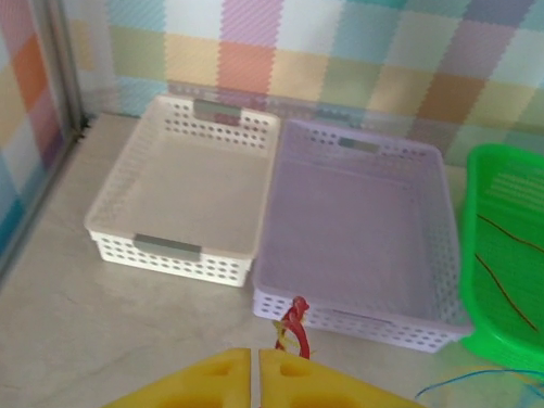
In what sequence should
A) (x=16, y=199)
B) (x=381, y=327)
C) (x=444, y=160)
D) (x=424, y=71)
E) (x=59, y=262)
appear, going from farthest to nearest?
(x=444, y=160) > (x=424, y=71) > (x=16, y=199) > (x=59, y=262) > (x=381, y=327)

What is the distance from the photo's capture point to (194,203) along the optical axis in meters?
0.641

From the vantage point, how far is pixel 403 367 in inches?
20.51

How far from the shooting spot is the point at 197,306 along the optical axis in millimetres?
531

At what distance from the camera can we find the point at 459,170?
2.668ft

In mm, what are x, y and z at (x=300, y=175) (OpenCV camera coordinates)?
(47, -48, 722)

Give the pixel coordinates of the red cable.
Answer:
(303,343)

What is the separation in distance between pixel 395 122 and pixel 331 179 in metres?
0.165

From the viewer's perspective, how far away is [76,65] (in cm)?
70.3

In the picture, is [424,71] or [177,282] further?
[424,71]

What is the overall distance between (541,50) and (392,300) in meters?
0.451

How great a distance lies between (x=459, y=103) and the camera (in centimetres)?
74.1

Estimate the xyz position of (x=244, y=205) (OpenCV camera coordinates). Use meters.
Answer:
(-0.042, 0.003, 0.655)

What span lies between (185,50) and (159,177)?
209 mm

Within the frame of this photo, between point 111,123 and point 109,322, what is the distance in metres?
0.391

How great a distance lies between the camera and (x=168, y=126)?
0.716 metres

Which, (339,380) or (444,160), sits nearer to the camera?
(339,380)

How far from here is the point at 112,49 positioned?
0.682 metres
